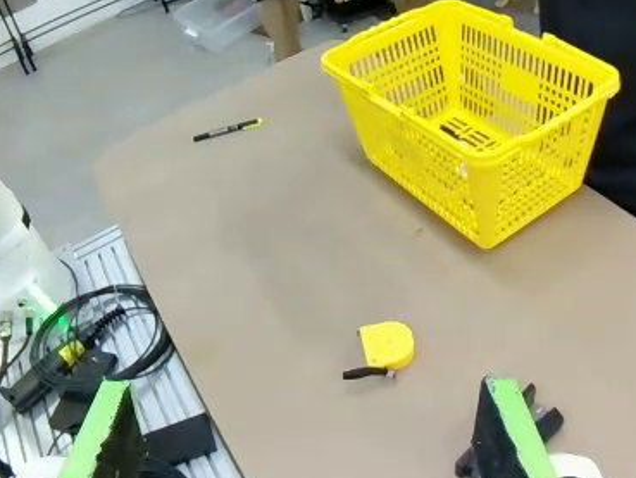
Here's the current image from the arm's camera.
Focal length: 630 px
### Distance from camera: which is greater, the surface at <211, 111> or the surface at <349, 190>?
the surface at <211, 111>

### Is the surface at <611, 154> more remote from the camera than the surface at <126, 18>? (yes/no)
no

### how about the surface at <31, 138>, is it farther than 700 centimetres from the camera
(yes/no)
no

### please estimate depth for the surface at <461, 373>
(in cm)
69.1 centimetres

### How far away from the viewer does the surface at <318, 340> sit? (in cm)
78.6 centimetres

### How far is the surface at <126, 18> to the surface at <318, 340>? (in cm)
416.2 centimetres

